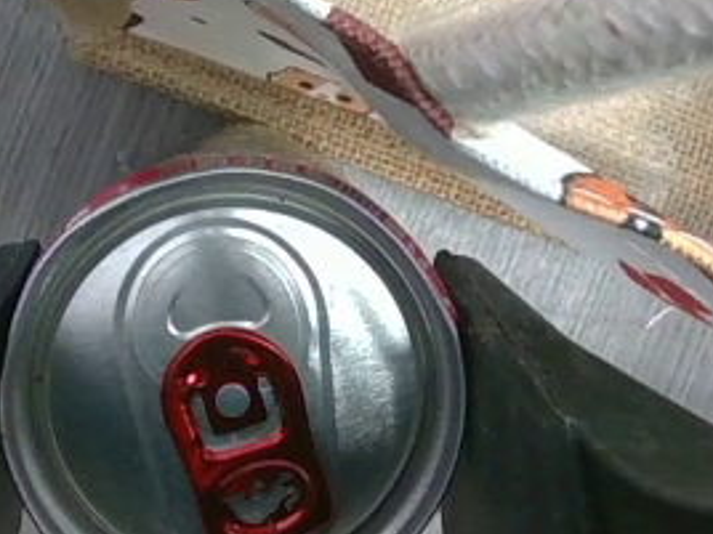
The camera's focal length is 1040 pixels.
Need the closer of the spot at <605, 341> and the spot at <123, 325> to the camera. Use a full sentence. Checking the spot at <605, 341> against the spot at <123, 325>, the one with less depth is the spot at <123, 325>.
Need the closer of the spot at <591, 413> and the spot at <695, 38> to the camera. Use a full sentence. Checking the spot at <591, 413> against the spot at <695, 38>, the one with less depth is the spot at <695, 38>.
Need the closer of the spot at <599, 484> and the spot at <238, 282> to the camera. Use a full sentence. Checking the spot at <599, 484> against the spot at <238, 282>, the one with less depth is the spot at <599, 484>.
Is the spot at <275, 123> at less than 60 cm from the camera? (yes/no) Yes.
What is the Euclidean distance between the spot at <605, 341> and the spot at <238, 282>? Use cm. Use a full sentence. Going straight from the spot at <605, 341> to the spot at <238, 282> covers 16.9 cm.
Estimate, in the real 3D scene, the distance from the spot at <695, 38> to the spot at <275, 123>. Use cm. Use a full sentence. The Euclidean distance from the spot at <695, 38> to the spot at <275, 123> measures 18.1 cm.
